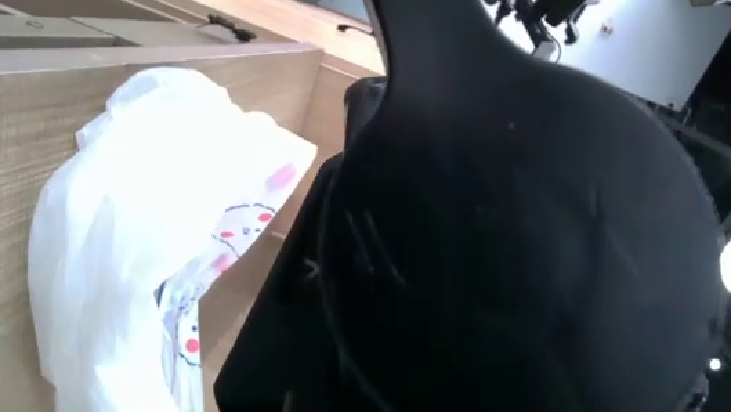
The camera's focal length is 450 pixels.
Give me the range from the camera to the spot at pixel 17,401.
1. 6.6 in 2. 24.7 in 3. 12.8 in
3
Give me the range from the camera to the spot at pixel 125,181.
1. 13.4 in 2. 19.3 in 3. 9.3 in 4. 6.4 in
3
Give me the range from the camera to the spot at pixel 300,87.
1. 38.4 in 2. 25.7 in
2
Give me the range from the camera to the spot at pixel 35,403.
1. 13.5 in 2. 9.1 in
1
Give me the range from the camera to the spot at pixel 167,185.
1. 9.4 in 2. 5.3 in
1
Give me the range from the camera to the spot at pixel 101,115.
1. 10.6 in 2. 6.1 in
1
